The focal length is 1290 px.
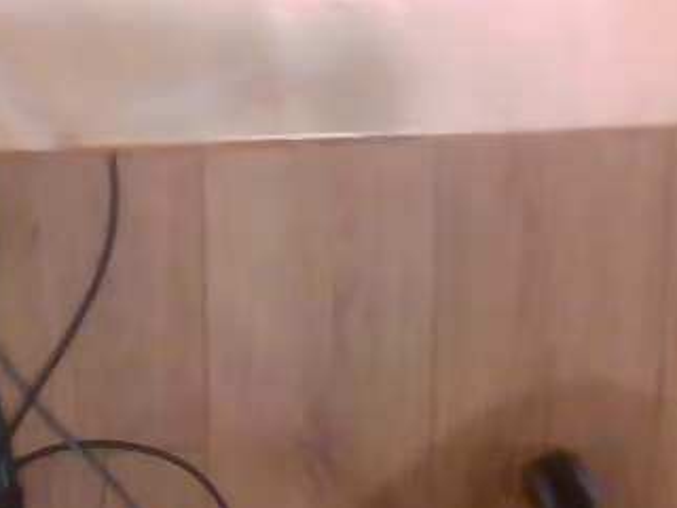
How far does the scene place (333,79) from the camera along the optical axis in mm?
281

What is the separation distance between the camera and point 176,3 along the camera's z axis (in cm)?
27.1

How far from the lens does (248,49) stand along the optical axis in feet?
0.90

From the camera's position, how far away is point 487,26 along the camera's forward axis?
0.28 metres

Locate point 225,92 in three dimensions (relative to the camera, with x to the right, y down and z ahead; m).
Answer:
(-0.025, -0.035, 0.281)

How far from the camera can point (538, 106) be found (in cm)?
29.2

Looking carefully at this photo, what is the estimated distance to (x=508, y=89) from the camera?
289mm

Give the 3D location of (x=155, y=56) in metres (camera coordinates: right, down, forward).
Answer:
(-0.039, -0.043, 0.276)

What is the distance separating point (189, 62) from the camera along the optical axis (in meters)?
0.28

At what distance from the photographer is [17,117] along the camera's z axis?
0.906 ft

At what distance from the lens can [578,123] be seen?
295 mm
